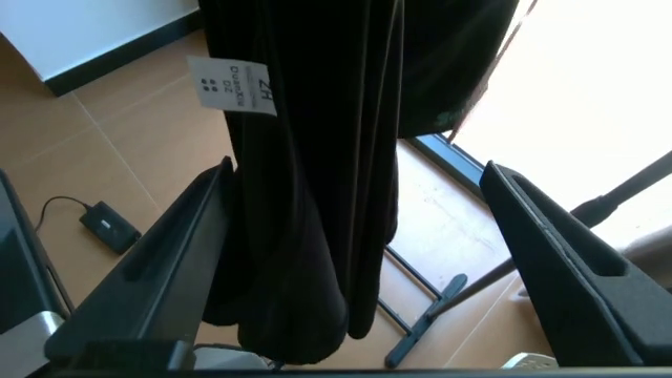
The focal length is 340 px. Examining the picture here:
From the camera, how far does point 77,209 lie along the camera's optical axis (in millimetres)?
1231

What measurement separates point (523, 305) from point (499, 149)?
604 millimetres

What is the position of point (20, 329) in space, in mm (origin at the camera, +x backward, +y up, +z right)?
(-297, -126, -278)

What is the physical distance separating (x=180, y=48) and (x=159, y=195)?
80.9 cm

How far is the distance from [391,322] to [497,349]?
0.347 meters

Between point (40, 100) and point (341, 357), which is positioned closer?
point (341, 357)

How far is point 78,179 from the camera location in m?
1.295

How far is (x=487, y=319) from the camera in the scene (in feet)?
3.640

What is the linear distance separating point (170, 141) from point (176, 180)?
0.194 metres

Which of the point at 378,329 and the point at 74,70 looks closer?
the point at 378,329

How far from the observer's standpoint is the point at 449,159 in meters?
1.356

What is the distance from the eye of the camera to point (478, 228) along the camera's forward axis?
1.243 metres

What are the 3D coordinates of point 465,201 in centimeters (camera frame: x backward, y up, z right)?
(-129.2, -5.0, 50.6)

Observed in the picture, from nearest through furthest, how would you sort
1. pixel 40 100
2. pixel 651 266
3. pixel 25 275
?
pixel 25 275 → pixel 651 266 → pixel 40 100

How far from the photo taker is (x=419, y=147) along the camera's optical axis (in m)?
1.388

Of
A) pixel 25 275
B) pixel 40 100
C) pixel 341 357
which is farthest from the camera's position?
pixel 40 100

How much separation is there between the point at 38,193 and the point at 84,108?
16.51 inches

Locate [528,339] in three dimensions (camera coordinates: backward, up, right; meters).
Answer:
(-1.088, -0.495, 0.637)

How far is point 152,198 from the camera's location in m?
1.272

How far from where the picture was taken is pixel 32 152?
52.71 inches

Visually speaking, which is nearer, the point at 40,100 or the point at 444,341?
the point at 444,341

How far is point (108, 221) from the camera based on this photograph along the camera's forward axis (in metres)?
1.183

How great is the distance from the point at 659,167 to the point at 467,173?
1009 mm
